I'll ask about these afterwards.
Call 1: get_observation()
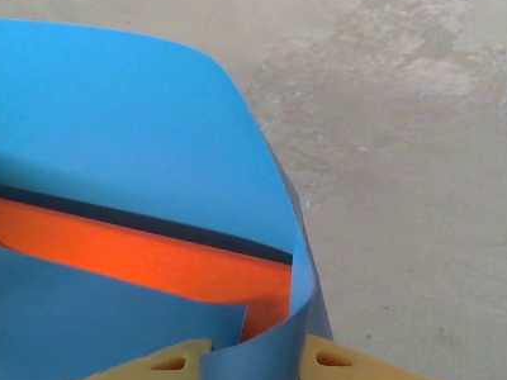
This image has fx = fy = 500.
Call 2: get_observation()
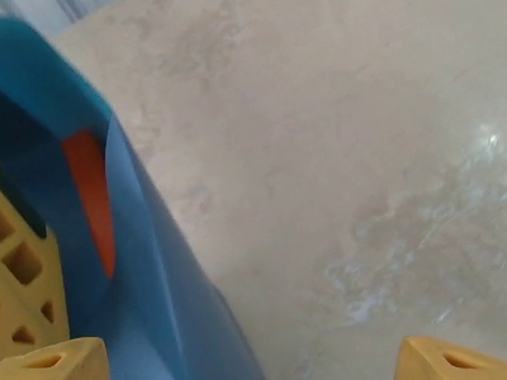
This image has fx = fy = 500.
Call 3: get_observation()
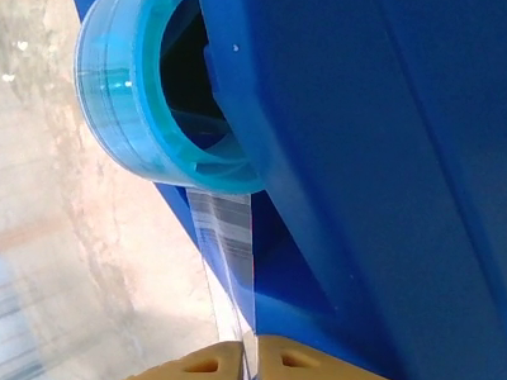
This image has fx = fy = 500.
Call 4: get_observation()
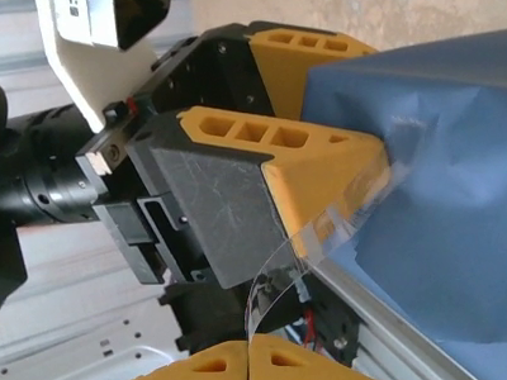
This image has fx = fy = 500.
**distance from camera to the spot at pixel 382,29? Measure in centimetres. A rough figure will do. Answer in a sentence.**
Its depth is about 35 centimeters.

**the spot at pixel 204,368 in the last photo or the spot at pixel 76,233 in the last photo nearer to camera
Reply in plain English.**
Should be the spot at pixel 204,368 in the last photo.

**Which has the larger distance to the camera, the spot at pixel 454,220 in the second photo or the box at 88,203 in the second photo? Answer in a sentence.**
I think the spot at pixel 454,220 in the second photo.

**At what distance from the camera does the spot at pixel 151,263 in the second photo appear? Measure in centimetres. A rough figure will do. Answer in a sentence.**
That's 12 centimeters.

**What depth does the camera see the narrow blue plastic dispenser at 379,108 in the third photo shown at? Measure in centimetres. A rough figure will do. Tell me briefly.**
About 7 centimeters.

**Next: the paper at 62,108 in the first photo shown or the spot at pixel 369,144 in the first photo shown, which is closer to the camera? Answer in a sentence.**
It's the paper at 62,108 in the first photo shown.

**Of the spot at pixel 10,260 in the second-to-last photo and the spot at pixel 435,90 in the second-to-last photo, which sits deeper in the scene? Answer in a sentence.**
The spot at pixel 10,260 in the second-to-last photo is the more distant one.

